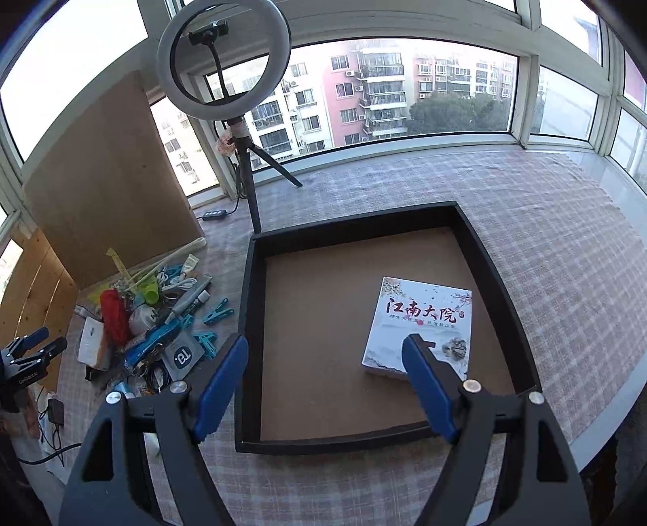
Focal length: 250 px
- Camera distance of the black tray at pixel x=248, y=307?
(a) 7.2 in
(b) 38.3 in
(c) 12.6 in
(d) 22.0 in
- (c)
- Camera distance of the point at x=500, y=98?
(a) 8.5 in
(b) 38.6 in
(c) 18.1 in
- (c)
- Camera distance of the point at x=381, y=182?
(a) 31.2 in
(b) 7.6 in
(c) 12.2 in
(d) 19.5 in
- (d)
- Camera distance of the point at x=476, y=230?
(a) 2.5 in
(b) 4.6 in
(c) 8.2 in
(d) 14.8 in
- (d)
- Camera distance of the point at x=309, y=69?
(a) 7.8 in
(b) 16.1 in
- (b)
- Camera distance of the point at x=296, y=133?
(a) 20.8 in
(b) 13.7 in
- (a)
